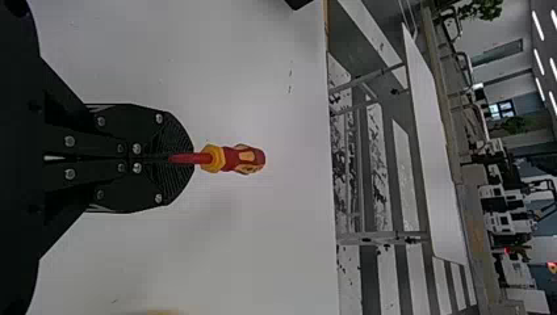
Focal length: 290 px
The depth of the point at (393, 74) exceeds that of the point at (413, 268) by 1.03 meters.
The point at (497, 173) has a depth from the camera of 7.74 meters.
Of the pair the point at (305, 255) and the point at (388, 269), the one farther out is the point at (388, 269).
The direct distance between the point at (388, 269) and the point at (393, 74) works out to 2.72 meters.
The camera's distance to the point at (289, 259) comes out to 0.45 meters.
